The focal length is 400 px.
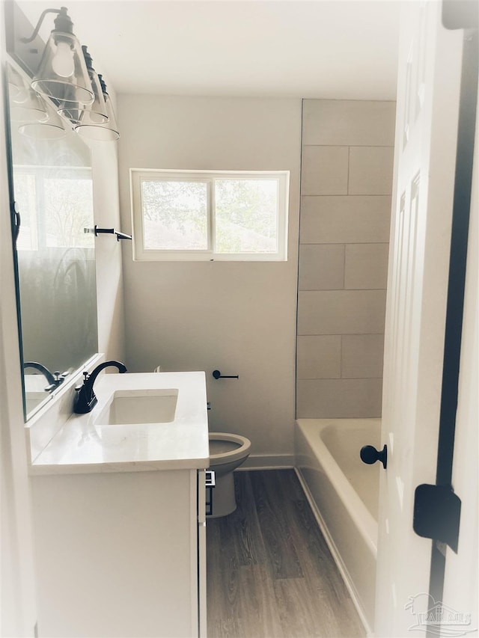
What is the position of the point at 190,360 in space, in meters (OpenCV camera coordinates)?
(-0.34, 0.29, 2.81)

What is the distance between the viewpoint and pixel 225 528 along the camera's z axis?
7.34ft

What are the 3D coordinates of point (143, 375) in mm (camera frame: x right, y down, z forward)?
(-499, 291, 2088)

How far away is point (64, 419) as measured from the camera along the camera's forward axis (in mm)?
1440

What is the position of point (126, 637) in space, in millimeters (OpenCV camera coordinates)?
(-328, 922, 1164)

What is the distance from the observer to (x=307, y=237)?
2764 mm

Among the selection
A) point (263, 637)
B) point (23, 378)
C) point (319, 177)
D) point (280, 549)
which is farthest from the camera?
point (319, 177)

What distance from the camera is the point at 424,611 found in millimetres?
684

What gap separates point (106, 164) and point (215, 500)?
2.03 metres

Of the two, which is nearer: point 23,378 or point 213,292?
point 23,378

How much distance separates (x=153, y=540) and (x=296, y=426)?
1.84m

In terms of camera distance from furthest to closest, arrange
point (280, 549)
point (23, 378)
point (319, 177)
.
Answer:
point (319, 177)
point (280, 549)
point (23, 378)

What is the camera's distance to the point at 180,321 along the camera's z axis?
2773 mm

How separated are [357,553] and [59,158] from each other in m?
1.98

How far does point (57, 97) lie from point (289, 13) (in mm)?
1118

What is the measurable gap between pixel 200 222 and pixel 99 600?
2.24 metres

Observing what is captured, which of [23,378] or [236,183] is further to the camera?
[236,183]

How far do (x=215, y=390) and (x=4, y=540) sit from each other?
7.19 feet

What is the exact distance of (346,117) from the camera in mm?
2676

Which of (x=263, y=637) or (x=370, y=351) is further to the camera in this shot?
(x=370, y=351)

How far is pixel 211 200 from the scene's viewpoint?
2.80 m

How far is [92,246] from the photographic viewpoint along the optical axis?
6.12ft

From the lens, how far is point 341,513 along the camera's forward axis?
1.94 m
